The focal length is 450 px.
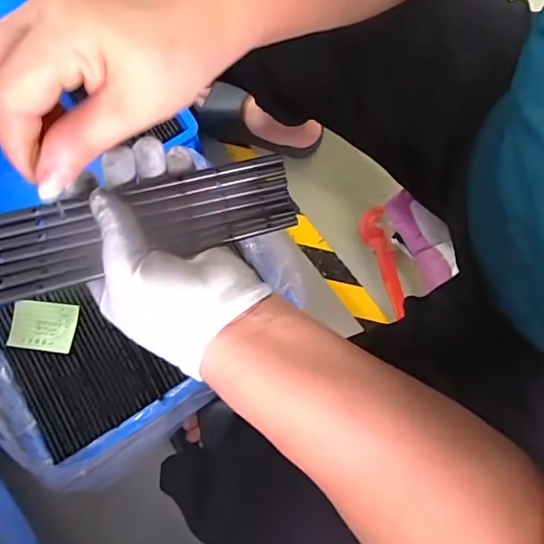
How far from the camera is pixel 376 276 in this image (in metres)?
0.778

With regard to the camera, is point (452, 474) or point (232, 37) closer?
point (232, 37)

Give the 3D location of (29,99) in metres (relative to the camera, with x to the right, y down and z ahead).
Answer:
(-0.102, -0.074, 0.175)

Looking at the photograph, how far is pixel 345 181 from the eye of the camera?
802mm

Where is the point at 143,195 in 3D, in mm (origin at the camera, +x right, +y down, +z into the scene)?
(-82, -52, 279)

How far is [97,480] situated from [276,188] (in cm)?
55.2

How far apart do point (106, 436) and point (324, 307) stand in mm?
366

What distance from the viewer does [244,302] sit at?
248 millimetres

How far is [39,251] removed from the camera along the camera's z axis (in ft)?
0.865

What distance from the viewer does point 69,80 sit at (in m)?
0.176

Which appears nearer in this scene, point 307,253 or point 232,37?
point 232,37

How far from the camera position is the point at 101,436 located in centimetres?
64.9

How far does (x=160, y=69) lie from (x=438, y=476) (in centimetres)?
23.1

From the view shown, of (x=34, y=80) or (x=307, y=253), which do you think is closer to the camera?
(x=34, y=80)

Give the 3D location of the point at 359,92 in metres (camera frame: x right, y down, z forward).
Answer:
(0.082, -0.177, 0.413)

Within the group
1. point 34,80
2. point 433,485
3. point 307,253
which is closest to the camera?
point 34,80

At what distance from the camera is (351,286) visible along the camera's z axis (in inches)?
30.53

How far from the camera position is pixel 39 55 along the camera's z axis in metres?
0.168

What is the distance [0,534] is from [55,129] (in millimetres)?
604

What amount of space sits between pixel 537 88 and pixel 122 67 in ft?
0.679

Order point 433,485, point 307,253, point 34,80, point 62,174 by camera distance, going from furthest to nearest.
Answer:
point 307,253
point 433,485
point 62,174
point 34,80

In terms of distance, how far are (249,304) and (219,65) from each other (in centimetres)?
12.7

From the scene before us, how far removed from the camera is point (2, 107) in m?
0.176
